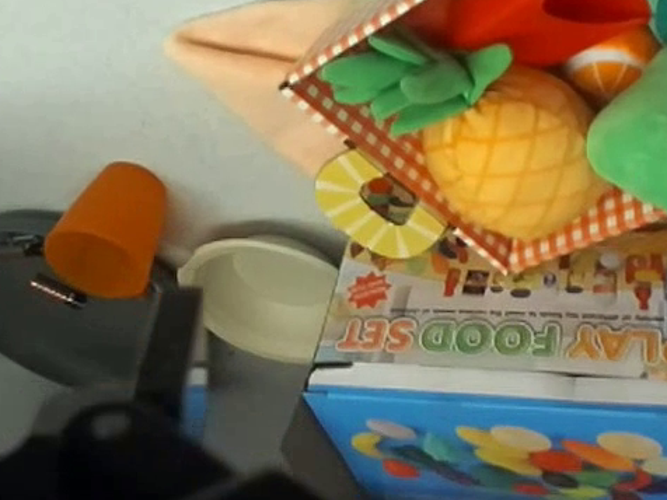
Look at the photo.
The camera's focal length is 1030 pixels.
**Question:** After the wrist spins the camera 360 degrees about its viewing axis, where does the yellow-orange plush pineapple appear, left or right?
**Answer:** right

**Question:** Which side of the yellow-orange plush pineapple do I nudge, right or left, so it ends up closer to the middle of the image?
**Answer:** right

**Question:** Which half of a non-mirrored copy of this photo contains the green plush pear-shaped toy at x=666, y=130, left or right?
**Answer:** right

